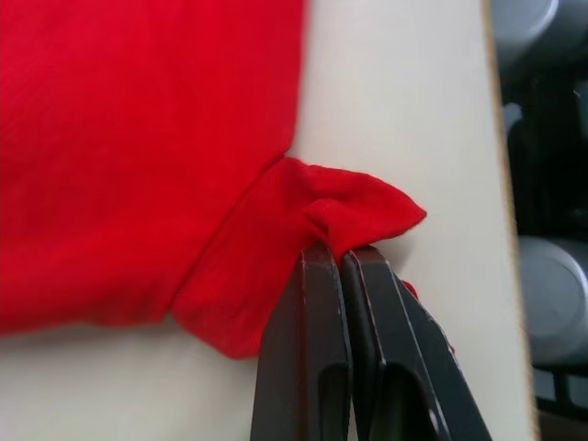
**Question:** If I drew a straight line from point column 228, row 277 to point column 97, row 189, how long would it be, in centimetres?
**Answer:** 4.7 centimetres.

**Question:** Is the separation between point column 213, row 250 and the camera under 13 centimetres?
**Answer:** Yes.

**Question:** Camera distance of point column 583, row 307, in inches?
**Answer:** 10.0 inches.

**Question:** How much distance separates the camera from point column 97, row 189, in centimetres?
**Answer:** 10.3 centimetres.

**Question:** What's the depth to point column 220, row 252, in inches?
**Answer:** 3.9 inches.

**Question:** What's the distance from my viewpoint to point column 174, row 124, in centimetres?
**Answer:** 11.1 centimetres.

